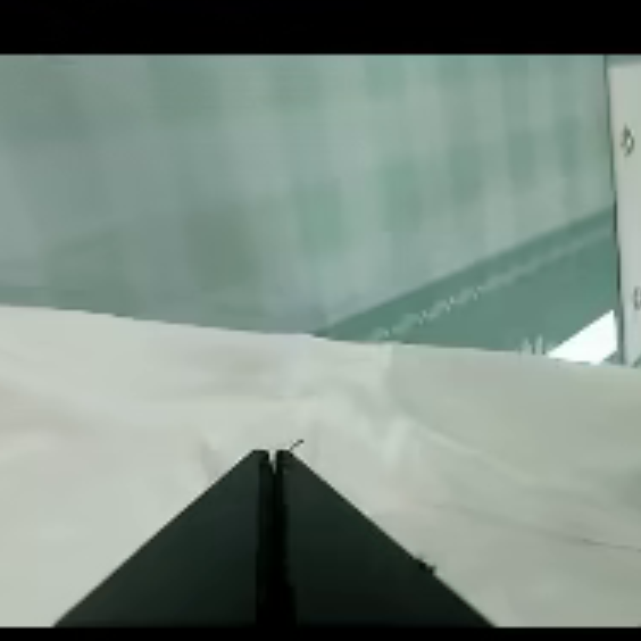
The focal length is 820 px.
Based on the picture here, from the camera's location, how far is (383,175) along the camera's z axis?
0.510 m

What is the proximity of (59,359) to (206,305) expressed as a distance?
0.086 metres

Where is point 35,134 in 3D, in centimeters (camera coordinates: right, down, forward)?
(-11.7, -7.6, 33.4)

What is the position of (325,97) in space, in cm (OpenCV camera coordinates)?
(0.3, -12.5, 46.5)

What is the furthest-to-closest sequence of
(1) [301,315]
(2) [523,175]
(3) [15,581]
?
1. (2) [523,175]
2. (1) [301,315]
3. (3) [15,581]

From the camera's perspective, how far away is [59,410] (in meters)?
0.347

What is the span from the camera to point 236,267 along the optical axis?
42.3 centimetres

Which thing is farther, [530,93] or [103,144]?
[530,93]

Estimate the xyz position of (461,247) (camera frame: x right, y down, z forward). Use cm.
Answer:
(9.9, -5.1, 58.1)

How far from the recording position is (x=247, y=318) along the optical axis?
1.412 feet

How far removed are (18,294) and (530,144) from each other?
0.440 meters

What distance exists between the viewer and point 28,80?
33.0 cm

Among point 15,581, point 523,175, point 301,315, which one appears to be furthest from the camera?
point 523,175

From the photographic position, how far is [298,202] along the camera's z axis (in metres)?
0.454

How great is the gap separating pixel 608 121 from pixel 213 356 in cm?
50.1

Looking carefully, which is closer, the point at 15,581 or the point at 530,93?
the point at 15,581

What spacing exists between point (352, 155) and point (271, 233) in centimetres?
8.2

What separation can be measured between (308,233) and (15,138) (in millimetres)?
179

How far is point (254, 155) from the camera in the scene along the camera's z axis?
42.7cm

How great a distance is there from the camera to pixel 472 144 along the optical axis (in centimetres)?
58.2

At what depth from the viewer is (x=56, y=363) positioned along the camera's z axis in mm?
347

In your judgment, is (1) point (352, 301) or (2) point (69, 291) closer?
(2) point (69, 291)
